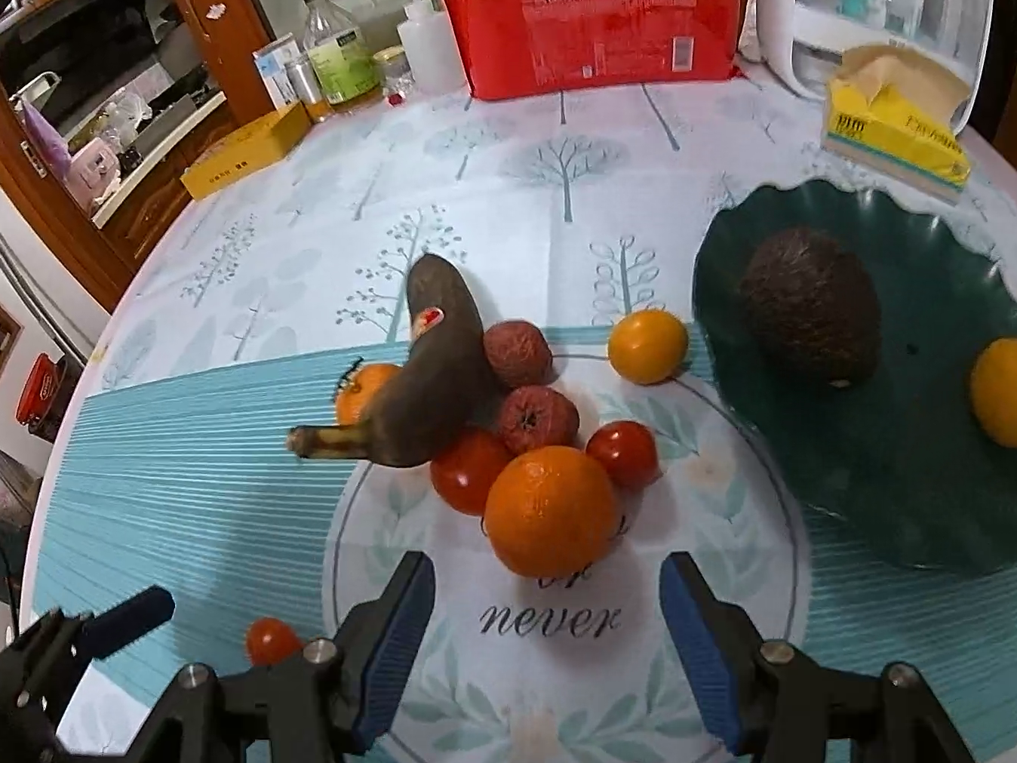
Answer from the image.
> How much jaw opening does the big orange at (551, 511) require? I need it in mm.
45 millimeters
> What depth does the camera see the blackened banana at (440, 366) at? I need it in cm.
16.8 centimeters
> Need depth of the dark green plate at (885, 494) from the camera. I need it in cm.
14.9 centimeters
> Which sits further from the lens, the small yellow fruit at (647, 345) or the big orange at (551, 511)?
the small yellow fruit
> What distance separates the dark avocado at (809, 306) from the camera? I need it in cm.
14.9 centimeters
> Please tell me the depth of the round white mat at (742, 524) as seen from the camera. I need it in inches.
6.6 inches
